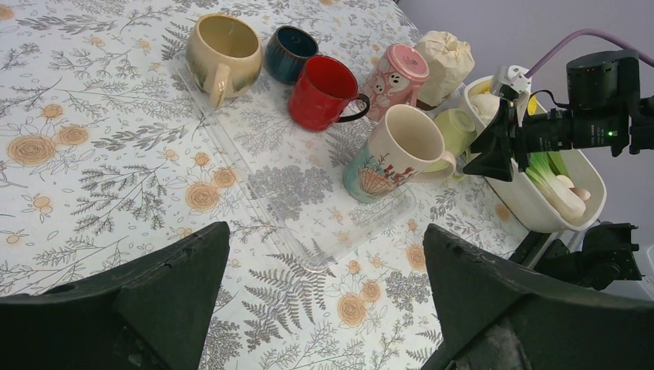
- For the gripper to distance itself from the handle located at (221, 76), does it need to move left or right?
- right
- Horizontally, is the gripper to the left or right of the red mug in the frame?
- right
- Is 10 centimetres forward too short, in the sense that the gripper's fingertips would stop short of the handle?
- yes
